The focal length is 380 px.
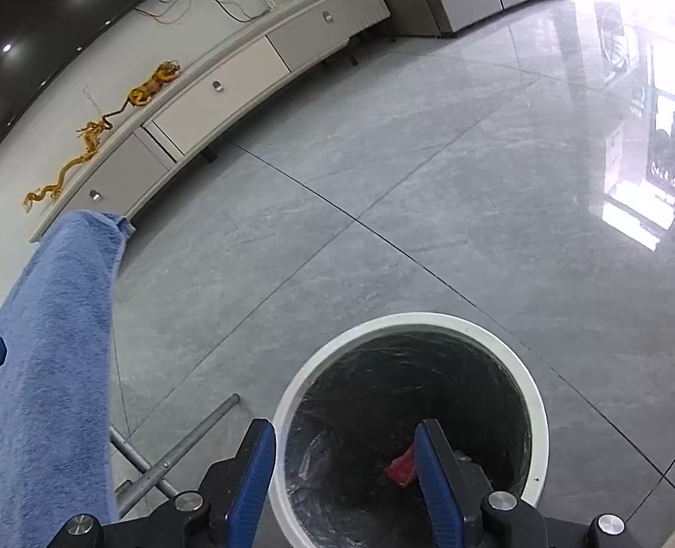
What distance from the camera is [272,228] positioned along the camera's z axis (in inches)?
41.07

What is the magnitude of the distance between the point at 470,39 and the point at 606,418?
157.1 centimetres

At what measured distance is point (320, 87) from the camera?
1.591 metres

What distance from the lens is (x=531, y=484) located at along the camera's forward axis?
21.4 cm

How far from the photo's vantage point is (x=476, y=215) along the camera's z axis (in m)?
0.749

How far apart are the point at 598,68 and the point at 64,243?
1466 millimetres

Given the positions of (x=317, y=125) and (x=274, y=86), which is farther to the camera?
(x=274, y=86)

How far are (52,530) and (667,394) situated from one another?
28.04 inches

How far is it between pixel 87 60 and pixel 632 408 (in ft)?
6.744

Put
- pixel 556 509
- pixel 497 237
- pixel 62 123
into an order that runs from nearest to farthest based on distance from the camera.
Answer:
pixel 556 509, pixel 497 237, pixel 62 123

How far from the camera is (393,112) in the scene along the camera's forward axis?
45.63 inches

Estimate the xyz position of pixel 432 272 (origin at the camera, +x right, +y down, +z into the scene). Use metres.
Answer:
(0.181, -0.006, 0.713)

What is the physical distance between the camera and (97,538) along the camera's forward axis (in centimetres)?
5.4

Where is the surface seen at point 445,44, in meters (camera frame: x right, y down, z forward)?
(0.454, -1.028, 1.399)

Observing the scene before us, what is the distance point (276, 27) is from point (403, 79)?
0.580m

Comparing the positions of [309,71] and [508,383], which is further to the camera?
[309,71]

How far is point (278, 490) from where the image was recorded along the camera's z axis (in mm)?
299

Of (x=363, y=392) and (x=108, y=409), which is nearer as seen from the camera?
(x=108, y=409)

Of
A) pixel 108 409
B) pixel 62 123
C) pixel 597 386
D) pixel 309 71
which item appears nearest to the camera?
pixel 108 409

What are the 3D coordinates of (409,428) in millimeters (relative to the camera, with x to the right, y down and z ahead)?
(94, 199, 459)

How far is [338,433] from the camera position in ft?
1.296

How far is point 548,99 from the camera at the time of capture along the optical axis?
89.6 centimetres

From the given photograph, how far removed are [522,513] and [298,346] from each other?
70.1 cm
